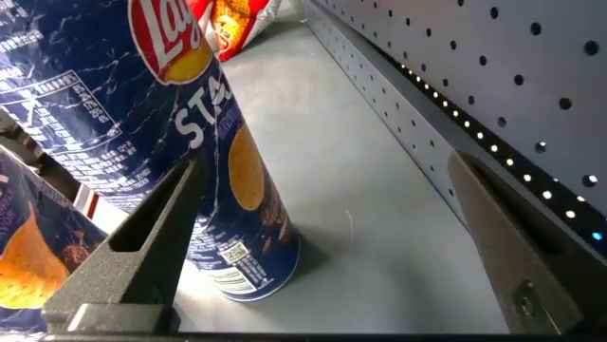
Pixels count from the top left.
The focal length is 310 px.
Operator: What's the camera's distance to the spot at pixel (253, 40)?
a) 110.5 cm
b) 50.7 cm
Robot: b
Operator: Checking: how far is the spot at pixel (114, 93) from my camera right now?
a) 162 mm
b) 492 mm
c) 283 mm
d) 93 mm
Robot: d
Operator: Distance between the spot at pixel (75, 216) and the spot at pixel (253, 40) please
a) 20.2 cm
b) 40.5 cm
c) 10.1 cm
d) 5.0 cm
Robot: b
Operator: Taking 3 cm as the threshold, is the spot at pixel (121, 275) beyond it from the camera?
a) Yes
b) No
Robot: a
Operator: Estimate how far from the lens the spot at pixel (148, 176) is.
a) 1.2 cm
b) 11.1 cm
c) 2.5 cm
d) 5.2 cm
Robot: b
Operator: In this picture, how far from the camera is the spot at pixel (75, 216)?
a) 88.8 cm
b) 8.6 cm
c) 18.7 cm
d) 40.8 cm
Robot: c
